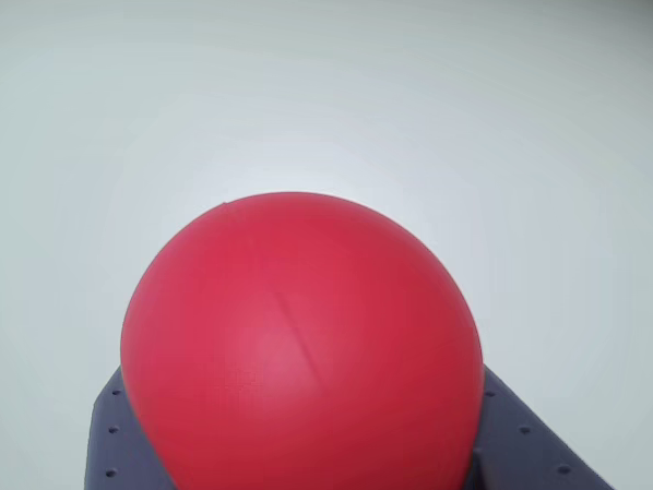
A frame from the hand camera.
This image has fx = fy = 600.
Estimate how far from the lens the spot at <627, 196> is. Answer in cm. 17.4 cm
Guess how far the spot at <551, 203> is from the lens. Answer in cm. 17.6 cm
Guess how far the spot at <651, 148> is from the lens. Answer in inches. 7.0 in
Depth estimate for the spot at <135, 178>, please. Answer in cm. 18.9 cm
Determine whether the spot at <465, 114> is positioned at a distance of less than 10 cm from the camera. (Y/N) N
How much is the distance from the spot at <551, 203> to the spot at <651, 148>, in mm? 47 mm
